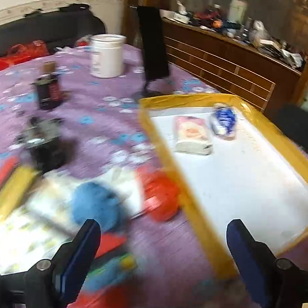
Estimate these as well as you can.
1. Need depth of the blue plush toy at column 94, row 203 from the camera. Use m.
About 0.175 m.
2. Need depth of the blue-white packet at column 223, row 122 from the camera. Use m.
About 0.361 m.
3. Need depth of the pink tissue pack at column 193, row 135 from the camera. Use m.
About 0.315 m.
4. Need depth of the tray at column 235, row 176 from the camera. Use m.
About 0.306 m.
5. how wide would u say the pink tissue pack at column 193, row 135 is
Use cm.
roughly 5.4 cm
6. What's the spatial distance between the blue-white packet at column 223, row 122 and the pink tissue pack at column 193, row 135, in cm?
The distance is about 8.5 cm.
